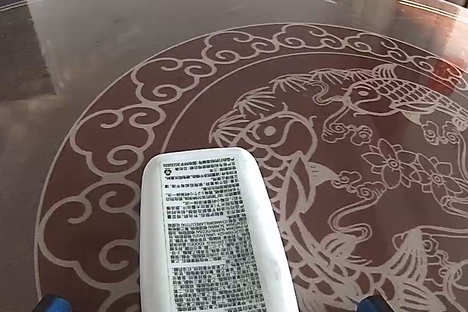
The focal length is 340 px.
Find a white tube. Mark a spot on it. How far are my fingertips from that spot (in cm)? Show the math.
Where the fingertips would meet: at (210, 290), depth ≈ 13.1 cm
White tube: at (213, 260), depth ≈ 11.0 cm
Forward = object depth - fingertip depth = 11.0 - 13.1 = -2.1 cm
Right of the fingertips ≈ 0.1 cm
Down from the fingertips ≈ -1.6 cm
Straight-line distance = √(forward² + right² + down²) = √((-2.1)² + 0.1² + (-1.6)²) = 2.6 cm
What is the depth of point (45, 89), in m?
0.196
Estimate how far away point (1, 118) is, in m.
0.181
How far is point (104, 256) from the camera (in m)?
0.128
